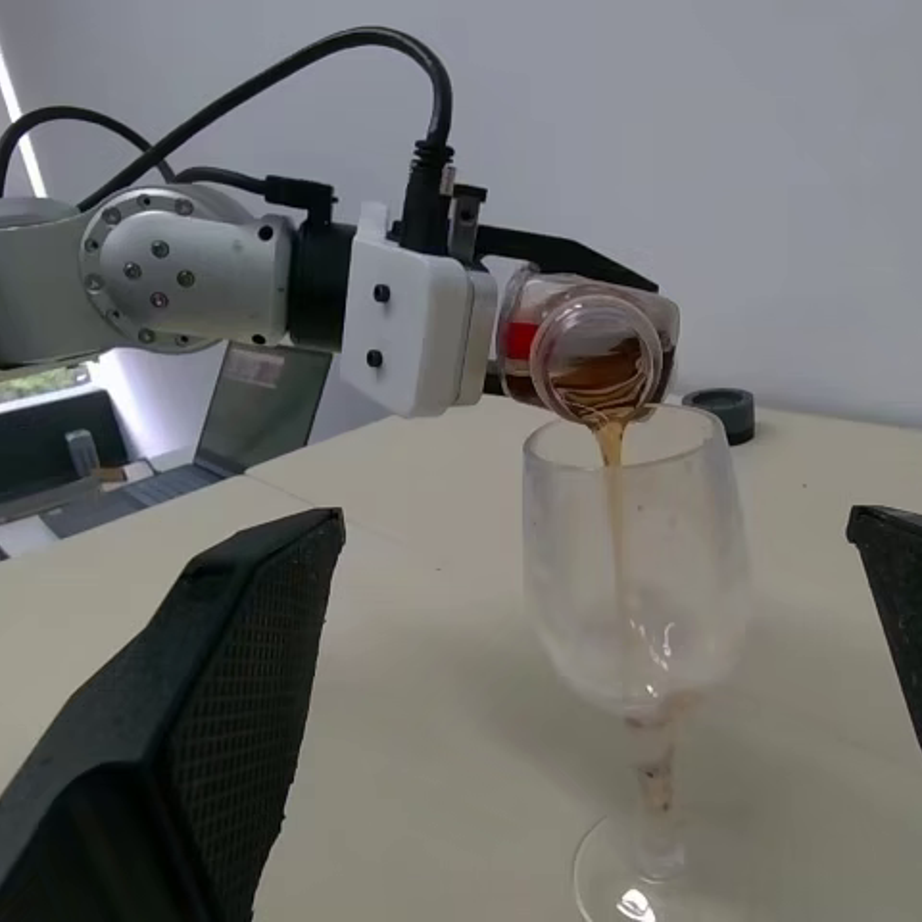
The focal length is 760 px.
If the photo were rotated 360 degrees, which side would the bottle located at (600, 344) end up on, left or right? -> right
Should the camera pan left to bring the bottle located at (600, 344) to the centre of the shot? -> no
